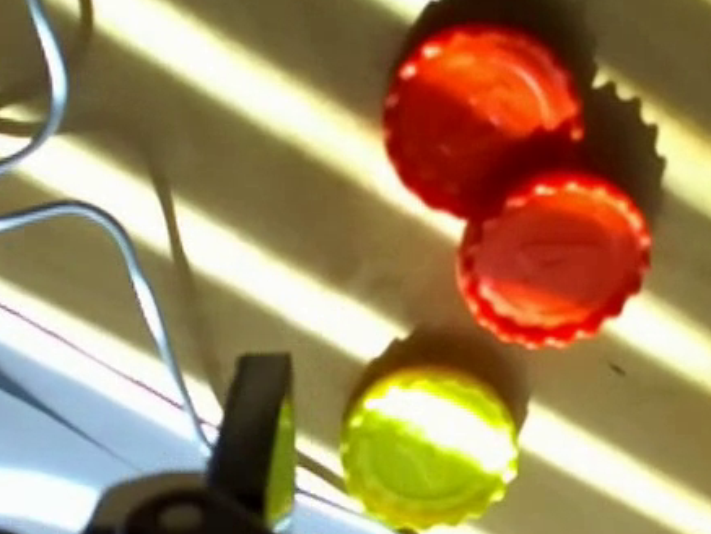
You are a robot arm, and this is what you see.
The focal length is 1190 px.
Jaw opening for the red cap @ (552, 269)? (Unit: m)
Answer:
My estimate is 0.031 m.
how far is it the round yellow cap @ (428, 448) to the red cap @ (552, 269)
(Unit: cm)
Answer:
About 4.0 cm apart.
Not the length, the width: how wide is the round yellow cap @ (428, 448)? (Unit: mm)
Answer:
Maybe 30 mm.
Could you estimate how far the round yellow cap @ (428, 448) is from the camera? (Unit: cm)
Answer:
Close to 20.7 cm.
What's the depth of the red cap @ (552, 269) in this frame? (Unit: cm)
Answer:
The depth is 19.3 cm.
